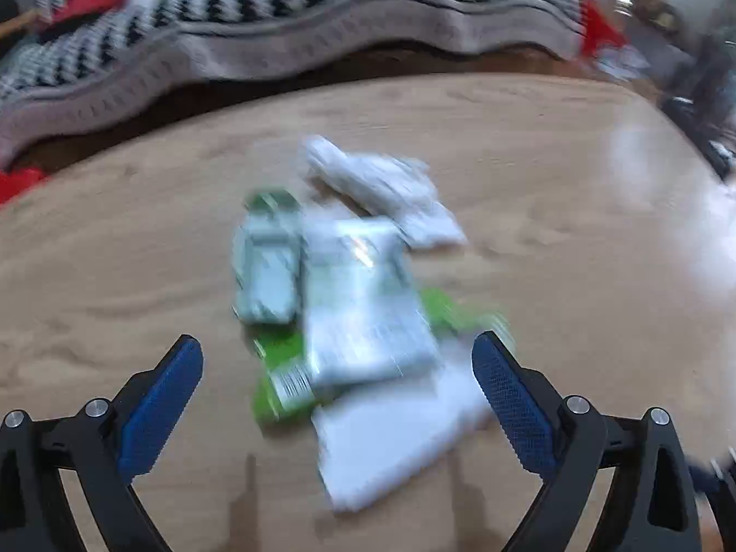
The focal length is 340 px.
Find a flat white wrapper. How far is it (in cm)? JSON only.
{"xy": [399, 441], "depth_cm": 11.1}
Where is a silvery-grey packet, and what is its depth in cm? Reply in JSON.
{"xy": [360, 302], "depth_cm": 15.1}
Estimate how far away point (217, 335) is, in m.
0.183
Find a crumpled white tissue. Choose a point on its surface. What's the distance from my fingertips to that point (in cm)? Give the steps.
Where the fingertips would meet: pixel (333, 329), depth: about 13.1 cm
Crumpled white tissue: pixel (381, 188), depth: about 21.2 cm
Forward = object depth - fingertip depth = 21.2 - 13.1 = 8.1 cm
Right of the fingertips: about 3.1 cm
Down from the fingertips: about -6.9 cm
Straight-line distance = sqrt(forward^2 + right^2 + down^2) = sqrt(8.1^2 + 3.1^2 + (-6.9)^2) = 11.1 cm
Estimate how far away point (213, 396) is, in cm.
16.4
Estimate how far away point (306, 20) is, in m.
0.551
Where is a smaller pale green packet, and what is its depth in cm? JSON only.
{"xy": [266, 270], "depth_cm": 17.5}
